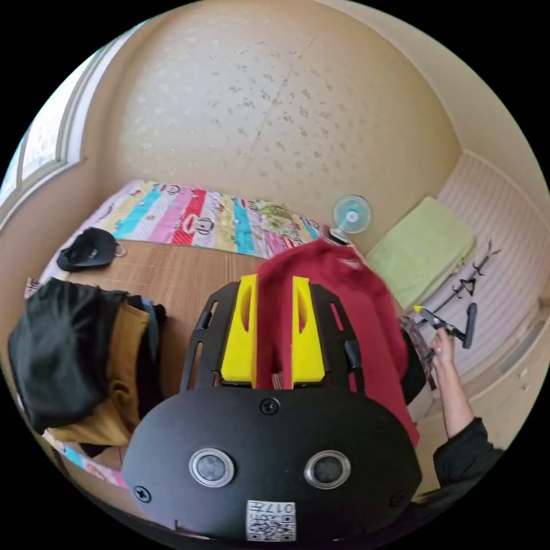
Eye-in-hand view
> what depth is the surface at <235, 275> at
~26.0 inches.
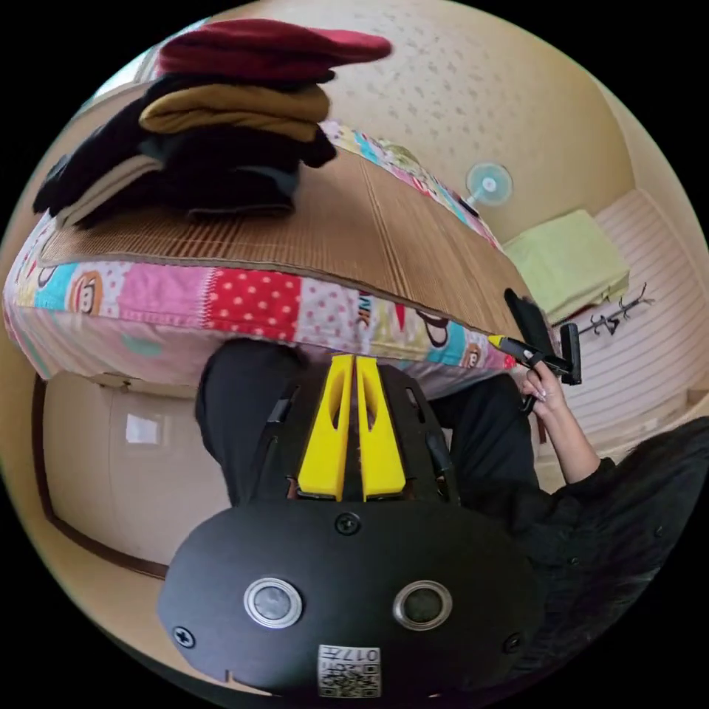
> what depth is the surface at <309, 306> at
~10.2 inches.
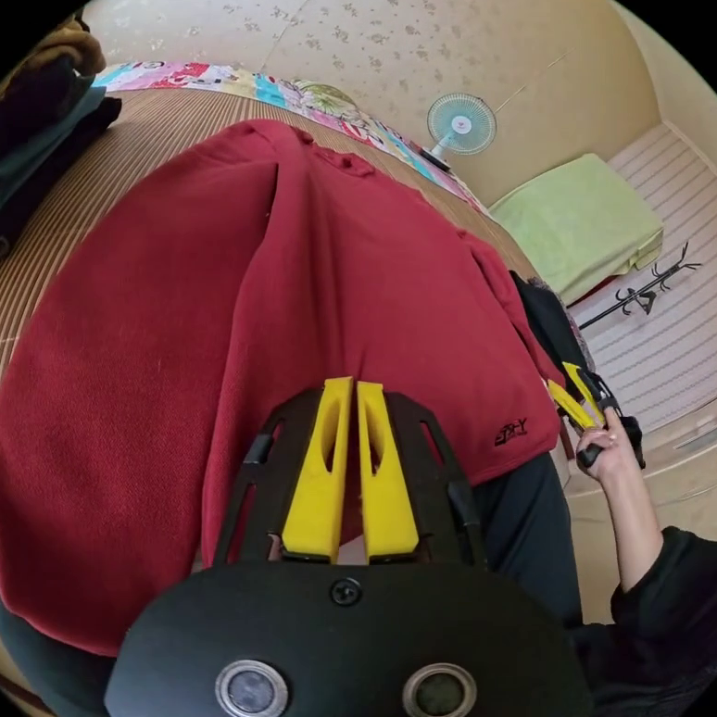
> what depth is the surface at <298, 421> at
~3.8 inches.
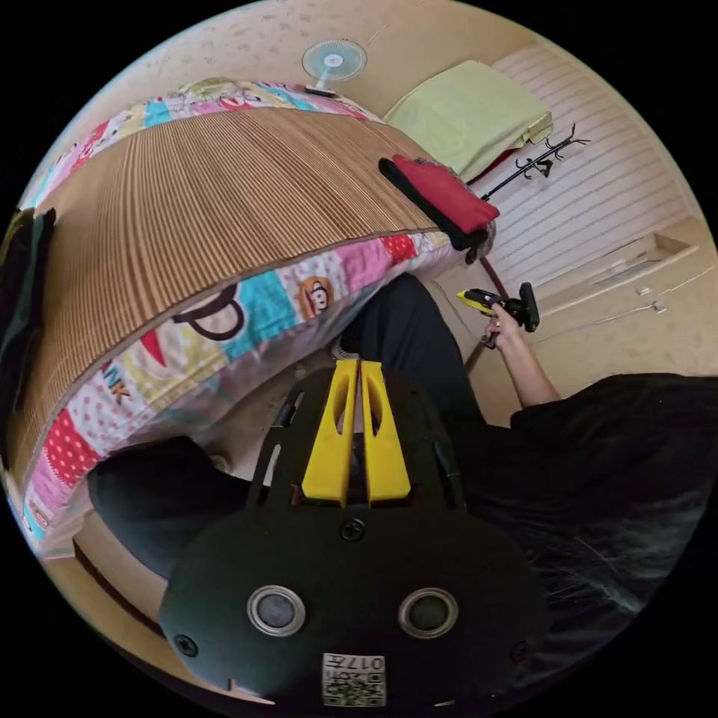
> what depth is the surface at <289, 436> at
~3.0 inches.
